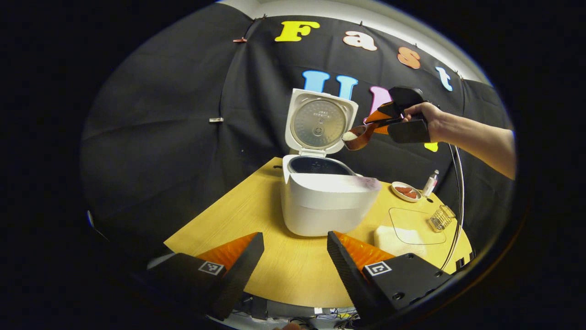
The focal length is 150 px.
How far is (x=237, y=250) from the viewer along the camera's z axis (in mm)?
103

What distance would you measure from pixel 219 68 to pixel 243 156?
2.357ft

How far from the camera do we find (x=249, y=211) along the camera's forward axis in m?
0.427

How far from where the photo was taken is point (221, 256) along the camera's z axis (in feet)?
0.285

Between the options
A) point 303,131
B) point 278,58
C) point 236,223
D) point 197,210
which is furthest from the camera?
point 197,210

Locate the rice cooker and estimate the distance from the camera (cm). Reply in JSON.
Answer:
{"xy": [327, 195], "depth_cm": 28.0}

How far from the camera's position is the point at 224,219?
0.367 metres

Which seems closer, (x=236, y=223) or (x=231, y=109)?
(x=236, y=223)

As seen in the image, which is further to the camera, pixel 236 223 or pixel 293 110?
pixel 293 110

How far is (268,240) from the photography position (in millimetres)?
331

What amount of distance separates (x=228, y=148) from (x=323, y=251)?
0.886 m

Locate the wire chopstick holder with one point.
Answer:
[441, 221]

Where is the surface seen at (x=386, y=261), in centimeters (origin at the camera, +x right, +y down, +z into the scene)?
(6.4, 7.3, 6.4)

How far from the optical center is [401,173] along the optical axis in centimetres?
81.2

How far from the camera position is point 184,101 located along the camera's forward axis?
20.30 inches

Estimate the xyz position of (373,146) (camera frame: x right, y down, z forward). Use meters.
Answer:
(0.500, -0.153, 0.806)

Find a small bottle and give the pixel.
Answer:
[429,183]

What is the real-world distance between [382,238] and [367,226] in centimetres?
10.1

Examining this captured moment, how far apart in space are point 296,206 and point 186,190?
75.7cm

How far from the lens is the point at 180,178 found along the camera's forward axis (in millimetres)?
640

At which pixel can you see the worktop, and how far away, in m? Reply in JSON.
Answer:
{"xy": [257, 220], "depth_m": 0.395}
